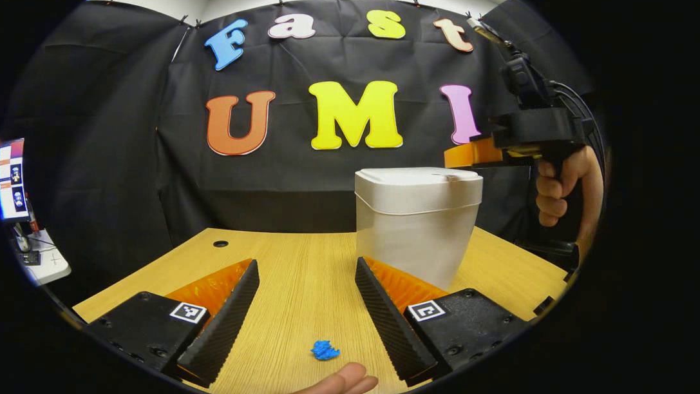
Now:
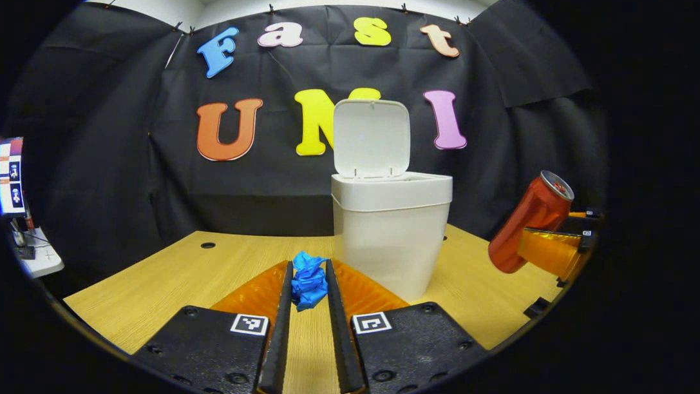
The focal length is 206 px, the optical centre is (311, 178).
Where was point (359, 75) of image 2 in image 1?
[374, 68]
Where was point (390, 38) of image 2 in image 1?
[404, 31]
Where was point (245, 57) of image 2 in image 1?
[255, 48]
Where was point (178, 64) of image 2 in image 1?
[184, 58]
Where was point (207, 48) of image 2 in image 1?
[214, 40]
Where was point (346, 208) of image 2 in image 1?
[376, 210]
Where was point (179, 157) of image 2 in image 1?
[188, 153]
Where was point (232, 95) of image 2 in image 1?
[243, 87]
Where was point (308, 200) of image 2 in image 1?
[324, 196]
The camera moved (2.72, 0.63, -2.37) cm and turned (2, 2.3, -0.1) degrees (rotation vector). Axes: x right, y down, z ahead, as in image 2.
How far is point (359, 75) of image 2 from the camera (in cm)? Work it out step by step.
Same point in image 1: (374, 68)
Lens distortion: too large to triangulate
Depth ~ 73.6 cm
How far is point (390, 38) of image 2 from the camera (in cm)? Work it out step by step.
Same point in image 1: (404, 31)
Lens distortion: too large to triangulate
Depth ~ 71.9 cm
